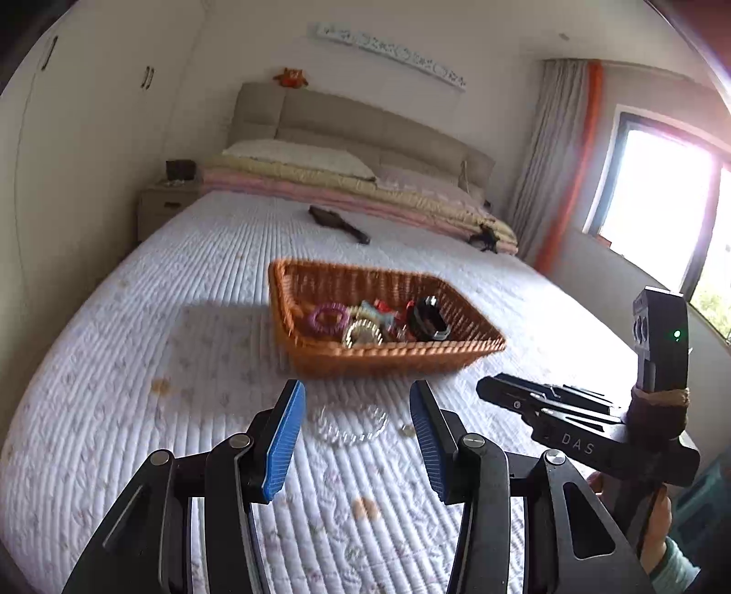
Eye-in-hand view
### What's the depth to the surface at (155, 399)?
~195 mm.

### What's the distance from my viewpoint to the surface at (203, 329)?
~292 mm.

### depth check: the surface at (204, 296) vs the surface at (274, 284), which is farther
The surface at (204, 296).

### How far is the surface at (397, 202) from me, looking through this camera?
~1252 mm.

